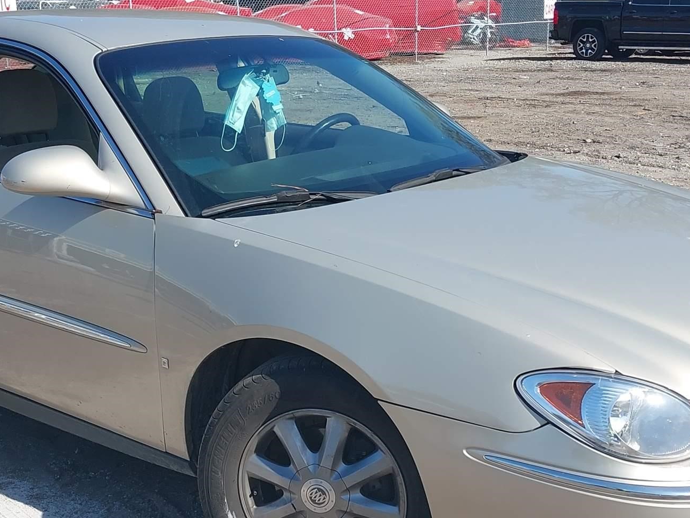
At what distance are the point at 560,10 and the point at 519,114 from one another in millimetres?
12529

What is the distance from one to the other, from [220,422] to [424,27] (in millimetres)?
27940

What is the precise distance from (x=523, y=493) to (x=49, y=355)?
187 centimetres

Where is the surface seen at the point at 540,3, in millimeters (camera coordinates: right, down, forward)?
(5611, -7321, 34531)

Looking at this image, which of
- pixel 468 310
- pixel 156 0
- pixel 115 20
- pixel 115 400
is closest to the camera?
pixel 468 310

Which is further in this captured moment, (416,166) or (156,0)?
(156,0)

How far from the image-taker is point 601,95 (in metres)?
19.5

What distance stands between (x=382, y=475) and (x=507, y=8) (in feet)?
105

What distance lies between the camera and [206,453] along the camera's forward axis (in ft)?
11.5

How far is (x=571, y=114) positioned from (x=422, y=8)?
14.4 metres

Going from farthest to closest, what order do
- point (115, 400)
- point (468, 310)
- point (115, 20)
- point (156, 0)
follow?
point (156, 0)
point (115, 20)
point (115, 400)
point (468, 310)

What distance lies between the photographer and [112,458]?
15.3 ft

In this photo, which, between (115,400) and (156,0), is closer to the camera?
(115,400)

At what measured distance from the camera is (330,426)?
10.8 ft

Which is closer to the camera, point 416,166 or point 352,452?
point 352,452

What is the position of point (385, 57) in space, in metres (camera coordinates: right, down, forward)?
(0.95, -4.84, 28.57)

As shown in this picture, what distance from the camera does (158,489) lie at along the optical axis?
4.37 m

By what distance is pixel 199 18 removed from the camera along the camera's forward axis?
187 inches

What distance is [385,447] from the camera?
3188mm

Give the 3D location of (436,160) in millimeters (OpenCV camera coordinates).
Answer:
(341, -364, 4401)

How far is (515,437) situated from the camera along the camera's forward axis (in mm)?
2926

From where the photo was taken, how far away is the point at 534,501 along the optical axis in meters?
2.92

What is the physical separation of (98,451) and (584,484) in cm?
248
